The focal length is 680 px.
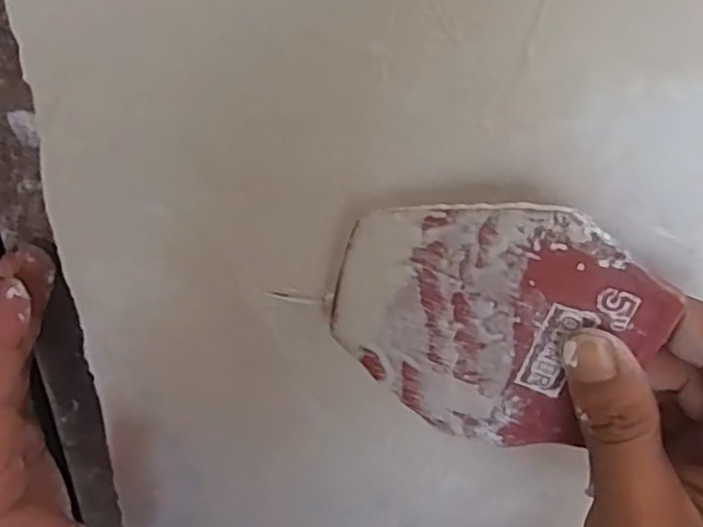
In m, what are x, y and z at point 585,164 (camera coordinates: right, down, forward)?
(0.077, -0.033, 0.223)

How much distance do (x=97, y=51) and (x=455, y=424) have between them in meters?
0.175

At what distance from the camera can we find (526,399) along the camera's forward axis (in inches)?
9.32

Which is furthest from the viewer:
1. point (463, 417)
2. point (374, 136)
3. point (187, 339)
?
point (187, 339)

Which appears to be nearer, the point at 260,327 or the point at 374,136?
the point at 374,136

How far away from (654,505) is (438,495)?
153 mm

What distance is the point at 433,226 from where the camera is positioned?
0.700ft

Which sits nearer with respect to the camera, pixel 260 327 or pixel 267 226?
pixel 267 226

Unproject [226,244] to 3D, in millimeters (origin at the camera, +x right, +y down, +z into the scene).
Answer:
(-45, -7, 246)

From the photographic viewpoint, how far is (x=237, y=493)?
34.3 cm

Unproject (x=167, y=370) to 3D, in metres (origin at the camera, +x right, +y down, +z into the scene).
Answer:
(-0.077, 0.045, 0.284)

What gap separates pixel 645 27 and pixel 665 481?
0.134 meters

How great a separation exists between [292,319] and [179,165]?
0.261 feet

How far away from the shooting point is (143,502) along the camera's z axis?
343 mm

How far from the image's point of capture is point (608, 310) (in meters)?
0.208

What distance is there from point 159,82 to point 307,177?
5.5cm

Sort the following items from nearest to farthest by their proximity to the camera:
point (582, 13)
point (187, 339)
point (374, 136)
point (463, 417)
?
point (582, 13)
point (374, 136)
point (463, 417)
point (187, 339)

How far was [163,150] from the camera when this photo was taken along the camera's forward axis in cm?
21.8

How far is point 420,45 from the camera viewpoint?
0.201 metres

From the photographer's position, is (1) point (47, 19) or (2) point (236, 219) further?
(2) point (236, 219)

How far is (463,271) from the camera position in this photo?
0.219 metres

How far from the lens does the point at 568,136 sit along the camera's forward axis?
218 millimetres

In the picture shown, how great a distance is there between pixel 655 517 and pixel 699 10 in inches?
5.80
